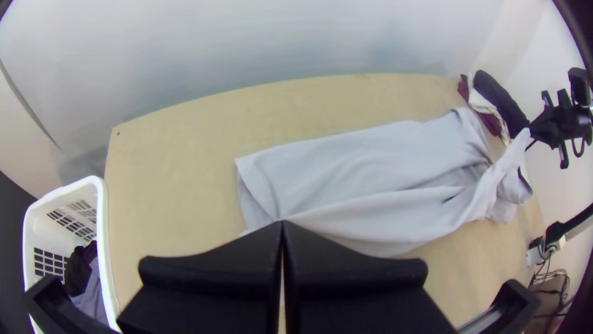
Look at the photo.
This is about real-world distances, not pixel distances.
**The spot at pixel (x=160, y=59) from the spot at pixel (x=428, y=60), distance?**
93.0 centimeters.

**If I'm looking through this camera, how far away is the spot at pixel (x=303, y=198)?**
30.4 centimeters.

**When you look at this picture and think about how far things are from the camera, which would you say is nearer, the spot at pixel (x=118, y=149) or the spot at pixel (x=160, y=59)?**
The spot at pixel (x=118, y=149).

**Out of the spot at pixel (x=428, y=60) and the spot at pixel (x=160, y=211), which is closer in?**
The spot at pixel (x=160, y=211).

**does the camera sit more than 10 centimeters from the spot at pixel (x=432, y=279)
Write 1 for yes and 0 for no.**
1

